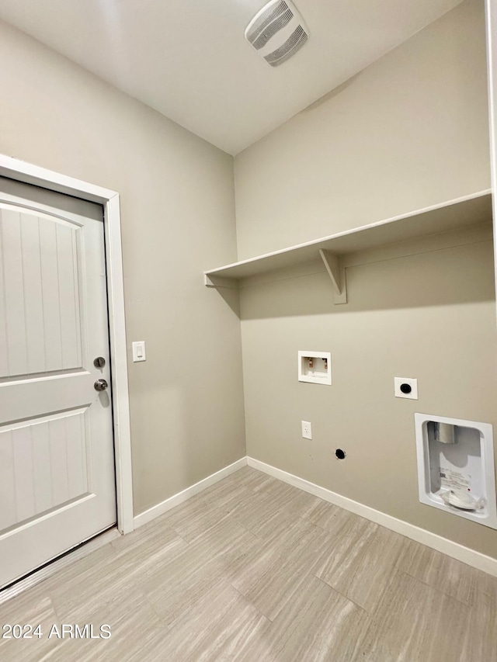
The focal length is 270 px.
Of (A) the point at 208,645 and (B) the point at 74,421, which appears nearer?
(A) the point at 208,645

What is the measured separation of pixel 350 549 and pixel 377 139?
2249mm

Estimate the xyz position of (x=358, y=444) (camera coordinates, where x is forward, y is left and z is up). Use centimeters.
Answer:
(168, -68, -70)

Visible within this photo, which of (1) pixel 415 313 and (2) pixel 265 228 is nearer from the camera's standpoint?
(1) pixel 415 313

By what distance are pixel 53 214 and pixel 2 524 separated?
1.53m

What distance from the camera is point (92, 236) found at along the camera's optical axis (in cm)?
157

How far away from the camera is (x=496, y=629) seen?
1.02 meters

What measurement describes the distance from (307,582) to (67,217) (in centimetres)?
219

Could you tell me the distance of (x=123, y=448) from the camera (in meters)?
1.59

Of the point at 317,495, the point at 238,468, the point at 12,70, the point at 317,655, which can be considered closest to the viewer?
the point at 317,655

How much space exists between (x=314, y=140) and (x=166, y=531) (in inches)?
104

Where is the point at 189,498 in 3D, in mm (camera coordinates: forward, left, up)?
(1896, 409, -1171)

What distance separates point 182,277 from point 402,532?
204 centimetres

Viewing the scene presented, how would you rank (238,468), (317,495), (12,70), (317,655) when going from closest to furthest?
(317,655), (12,70), (317,495), (238,468)

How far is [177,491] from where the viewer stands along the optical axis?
1842 mm

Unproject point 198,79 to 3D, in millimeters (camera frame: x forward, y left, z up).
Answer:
(1623, 300, 1505)

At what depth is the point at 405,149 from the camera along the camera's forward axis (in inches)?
57.2

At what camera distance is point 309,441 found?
1.92 metres

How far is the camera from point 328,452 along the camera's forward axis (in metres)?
1.82

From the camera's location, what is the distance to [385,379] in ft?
5.09

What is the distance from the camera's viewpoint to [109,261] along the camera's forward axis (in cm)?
159

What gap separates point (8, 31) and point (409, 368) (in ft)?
8.45

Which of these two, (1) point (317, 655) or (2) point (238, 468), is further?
(2) point (238, 468)
